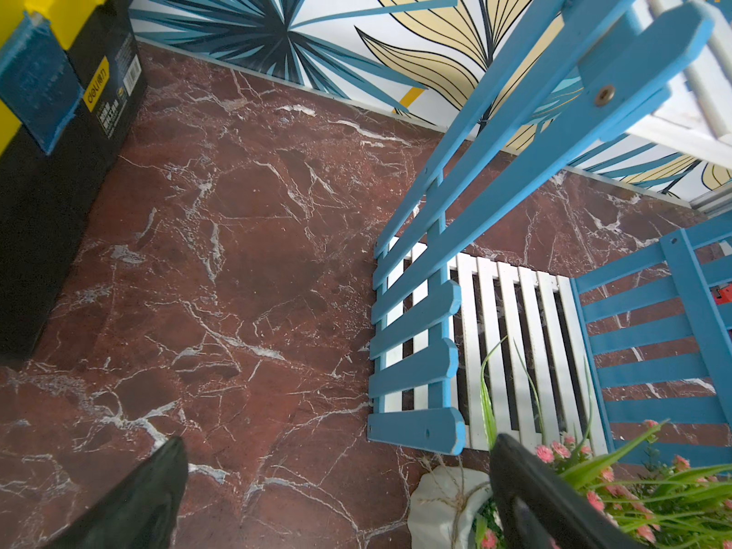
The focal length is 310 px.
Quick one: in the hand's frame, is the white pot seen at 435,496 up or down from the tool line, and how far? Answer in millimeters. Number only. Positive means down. 191
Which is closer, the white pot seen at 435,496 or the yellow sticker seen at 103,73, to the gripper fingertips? white pot
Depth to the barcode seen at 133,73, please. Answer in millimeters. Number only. 344
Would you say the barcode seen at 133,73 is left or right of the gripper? left
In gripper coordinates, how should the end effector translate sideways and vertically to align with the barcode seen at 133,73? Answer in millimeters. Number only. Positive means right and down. -229, -120
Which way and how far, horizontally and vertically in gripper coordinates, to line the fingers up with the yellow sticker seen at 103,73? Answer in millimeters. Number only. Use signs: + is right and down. -223, -115
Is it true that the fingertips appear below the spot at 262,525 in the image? no
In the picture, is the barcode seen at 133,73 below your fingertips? no
